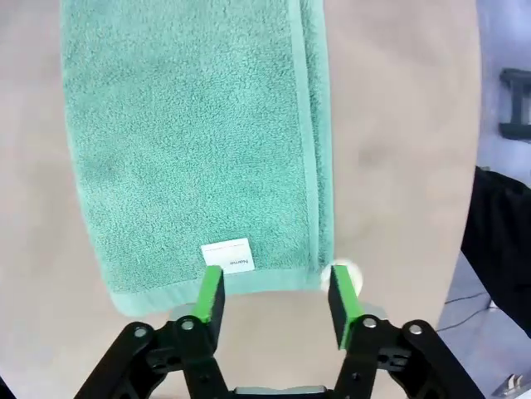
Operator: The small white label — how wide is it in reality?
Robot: 3.5 cm.
